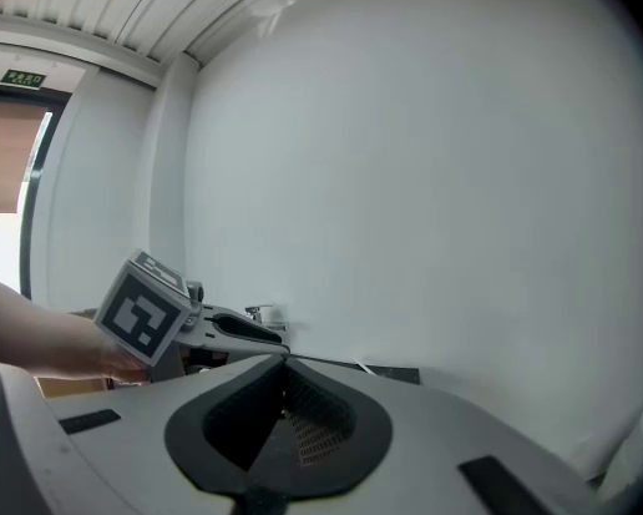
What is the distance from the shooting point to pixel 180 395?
4.9 centimetres

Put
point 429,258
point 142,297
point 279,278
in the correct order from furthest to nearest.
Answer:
point 279,278
point 429,258
point 142,297

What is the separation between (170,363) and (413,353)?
559 millimetres

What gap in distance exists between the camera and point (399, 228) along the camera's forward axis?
1.668 feet

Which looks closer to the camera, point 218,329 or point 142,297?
point 142,297

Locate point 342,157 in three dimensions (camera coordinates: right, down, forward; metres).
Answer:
(0.072, -0.317, 0.569)

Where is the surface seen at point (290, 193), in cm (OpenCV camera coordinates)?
(-10.3, -22.3, 63.4)

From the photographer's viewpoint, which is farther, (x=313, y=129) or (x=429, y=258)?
(x=313, y=129)

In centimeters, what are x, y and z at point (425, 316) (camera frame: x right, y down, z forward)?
(28.4, 15.4, 47.6)

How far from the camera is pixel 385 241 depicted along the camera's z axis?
20.48 inches

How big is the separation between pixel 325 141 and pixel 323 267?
425mm

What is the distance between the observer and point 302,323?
0.599m

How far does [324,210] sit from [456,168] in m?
0.403

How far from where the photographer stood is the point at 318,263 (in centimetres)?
58.7

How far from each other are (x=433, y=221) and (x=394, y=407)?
523 millimetres

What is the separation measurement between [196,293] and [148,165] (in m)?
1.240

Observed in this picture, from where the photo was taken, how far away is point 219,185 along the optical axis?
784 mm

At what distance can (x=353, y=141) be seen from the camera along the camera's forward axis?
21.92 inches

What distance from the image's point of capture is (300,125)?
628mm

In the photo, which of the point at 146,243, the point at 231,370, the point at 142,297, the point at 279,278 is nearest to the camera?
the point at 231,370

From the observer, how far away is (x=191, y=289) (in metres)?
0.177

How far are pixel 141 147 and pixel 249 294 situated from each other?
1438mm

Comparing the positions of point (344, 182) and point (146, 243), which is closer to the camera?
point (344, 182)
